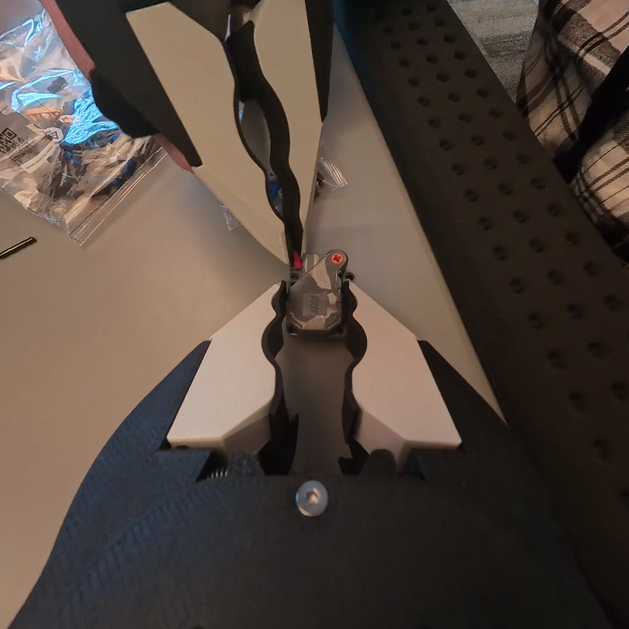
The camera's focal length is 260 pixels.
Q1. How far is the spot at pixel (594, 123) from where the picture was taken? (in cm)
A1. 16 centimetres

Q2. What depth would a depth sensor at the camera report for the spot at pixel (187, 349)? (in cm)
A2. 16 centimetres

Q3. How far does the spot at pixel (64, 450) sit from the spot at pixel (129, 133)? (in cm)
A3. 16 centimetres

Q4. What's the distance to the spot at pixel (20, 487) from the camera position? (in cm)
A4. 13 centimetres

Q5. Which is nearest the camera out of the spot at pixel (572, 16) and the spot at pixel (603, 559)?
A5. the spot at pixel (603, 559)

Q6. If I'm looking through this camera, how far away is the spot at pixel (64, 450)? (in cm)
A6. 14 centimetres

